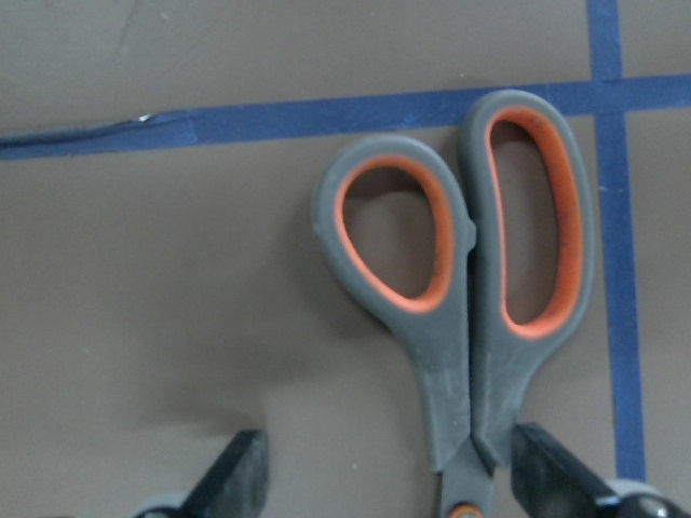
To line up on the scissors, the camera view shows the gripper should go up.
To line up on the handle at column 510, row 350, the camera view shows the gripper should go up.
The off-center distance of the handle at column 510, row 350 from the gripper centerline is 0.03 m right.
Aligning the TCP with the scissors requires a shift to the right.
